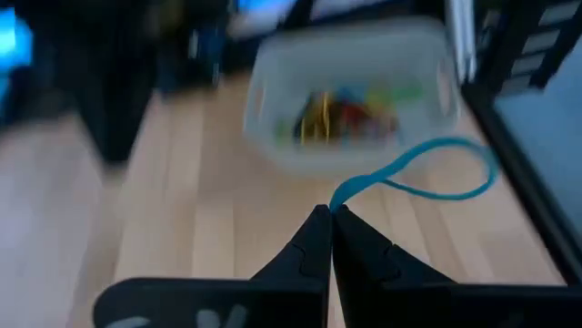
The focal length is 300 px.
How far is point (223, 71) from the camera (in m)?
0.440
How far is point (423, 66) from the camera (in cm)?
33.0
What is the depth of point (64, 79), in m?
0.186
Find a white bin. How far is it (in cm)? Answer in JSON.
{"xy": [393, 51], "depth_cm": 33.5}
